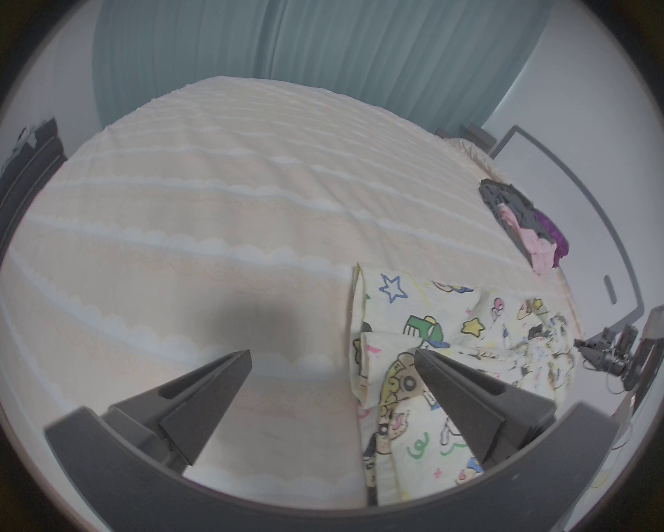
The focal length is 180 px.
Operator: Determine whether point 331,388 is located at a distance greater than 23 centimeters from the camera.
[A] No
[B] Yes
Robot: A
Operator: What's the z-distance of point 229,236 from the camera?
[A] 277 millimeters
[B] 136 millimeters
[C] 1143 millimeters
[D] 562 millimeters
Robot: B
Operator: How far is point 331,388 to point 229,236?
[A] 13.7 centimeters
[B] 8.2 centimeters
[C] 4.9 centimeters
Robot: A
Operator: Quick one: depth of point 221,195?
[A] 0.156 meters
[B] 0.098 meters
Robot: A
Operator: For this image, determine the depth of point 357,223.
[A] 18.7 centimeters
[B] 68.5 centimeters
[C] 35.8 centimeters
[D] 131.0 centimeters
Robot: A
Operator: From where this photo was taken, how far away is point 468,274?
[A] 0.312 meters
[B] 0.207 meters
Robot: B
